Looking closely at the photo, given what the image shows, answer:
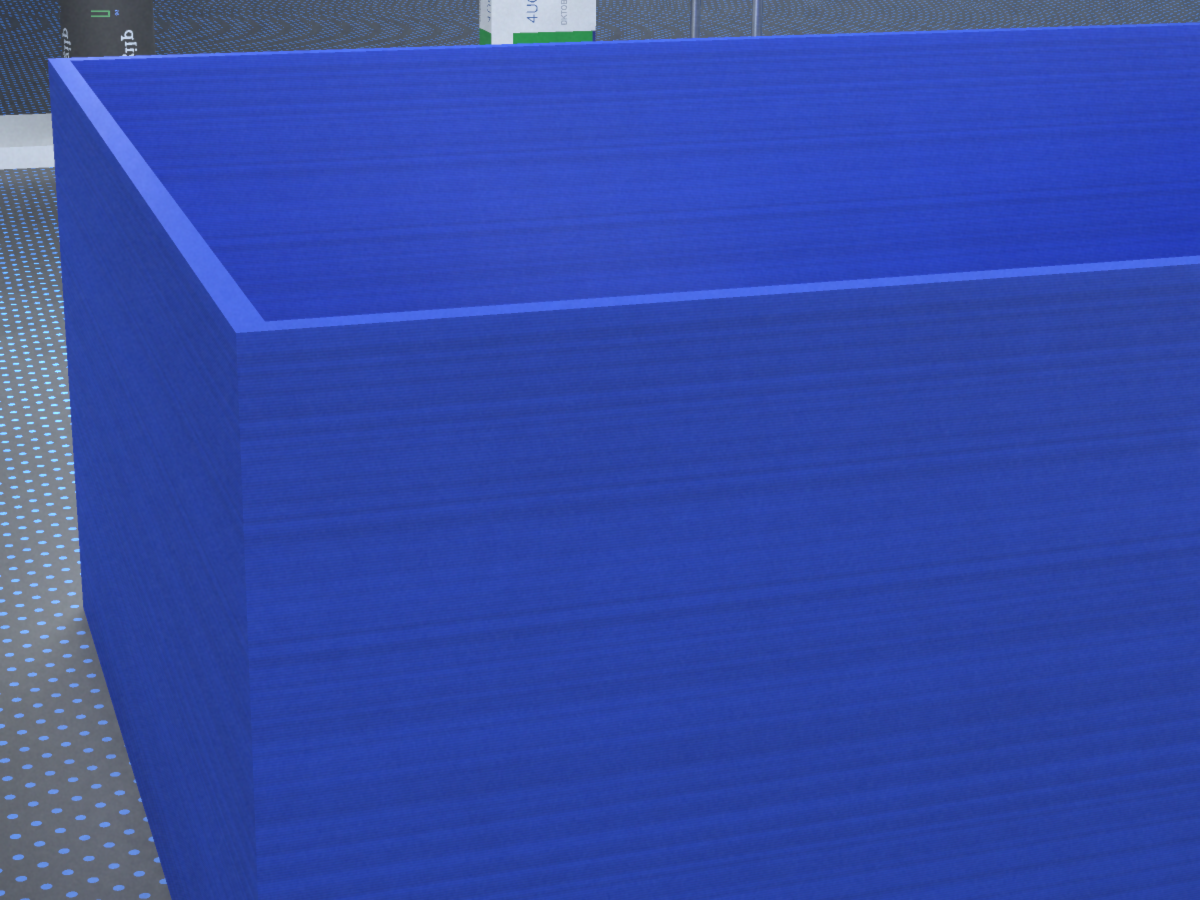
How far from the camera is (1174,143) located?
966 mm

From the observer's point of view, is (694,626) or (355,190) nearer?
(694,626)

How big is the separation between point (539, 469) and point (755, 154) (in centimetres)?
44.9

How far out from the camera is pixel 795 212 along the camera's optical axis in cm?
91.5

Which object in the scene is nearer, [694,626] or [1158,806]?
[694,626]

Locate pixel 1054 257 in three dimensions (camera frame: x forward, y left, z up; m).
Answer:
(0.963, -0.202, 0.086)

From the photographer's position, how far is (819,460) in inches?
19.67

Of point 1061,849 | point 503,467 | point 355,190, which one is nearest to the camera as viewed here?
point 503,467

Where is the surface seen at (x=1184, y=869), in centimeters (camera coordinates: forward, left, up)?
(57.4, -15.5, -11.1)

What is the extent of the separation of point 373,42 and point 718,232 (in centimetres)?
161.3

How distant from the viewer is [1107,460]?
0.526 metres

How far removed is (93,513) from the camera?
31.17 inches

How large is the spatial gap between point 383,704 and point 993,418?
15.8 cm

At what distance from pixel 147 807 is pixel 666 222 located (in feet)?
1.101

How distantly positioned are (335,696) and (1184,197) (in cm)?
61.6

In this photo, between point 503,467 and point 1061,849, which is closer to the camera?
point 503,467

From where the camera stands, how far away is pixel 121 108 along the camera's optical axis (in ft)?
2.659

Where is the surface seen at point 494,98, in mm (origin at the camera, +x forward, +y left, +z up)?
(857, 42, 139)

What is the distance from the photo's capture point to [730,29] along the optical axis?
2.601 meters

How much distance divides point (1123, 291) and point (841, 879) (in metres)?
0.160

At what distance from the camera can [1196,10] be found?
9.369 feet

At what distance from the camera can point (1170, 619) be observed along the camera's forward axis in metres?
0.547

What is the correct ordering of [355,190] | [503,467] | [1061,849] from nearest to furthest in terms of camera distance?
[503,467] → [1061,849] → [355,190]
